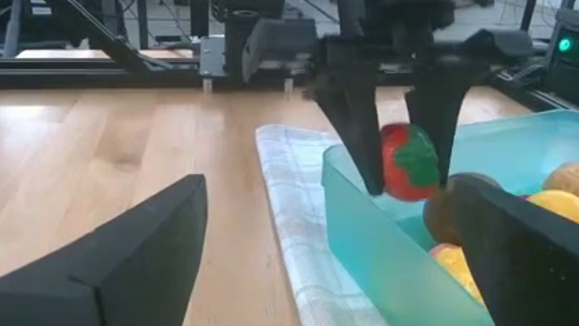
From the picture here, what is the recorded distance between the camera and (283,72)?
0.266 m

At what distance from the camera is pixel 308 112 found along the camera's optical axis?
53.3cm

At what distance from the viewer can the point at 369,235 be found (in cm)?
24.8

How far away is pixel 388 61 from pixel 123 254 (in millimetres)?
228

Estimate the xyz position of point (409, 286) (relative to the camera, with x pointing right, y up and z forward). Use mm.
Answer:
(59, -60, 224)

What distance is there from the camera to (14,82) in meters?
0.546

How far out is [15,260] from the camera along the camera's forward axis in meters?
0.285

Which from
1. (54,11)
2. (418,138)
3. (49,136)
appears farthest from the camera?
(54,11)

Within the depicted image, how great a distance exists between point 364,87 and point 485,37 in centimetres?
9.0

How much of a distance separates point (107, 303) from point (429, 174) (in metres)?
0.221

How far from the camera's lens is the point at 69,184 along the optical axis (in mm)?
367

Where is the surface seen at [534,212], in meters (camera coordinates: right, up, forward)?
(0.046, -0.009, 0.084)

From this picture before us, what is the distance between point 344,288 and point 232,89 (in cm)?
37.0

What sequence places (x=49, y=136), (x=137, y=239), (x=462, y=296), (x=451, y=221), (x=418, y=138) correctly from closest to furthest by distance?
(x=137, y=239)
(x=462, y=296)
(x=418, y=138)
(x=451, y=221)
(x=49, y=136)

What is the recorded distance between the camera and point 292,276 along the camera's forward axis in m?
0.280

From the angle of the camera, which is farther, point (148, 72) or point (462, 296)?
point (148, 72)

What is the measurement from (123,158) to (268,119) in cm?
16.7

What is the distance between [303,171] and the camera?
0.392 metres

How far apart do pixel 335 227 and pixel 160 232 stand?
220 millimetres

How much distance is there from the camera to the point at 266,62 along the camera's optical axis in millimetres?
249

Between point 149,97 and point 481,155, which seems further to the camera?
point 149,97

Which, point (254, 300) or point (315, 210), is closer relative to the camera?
point (254, 300)

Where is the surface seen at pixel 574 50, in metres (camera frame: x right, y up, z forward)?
(1.924, 0.762, 2.955)
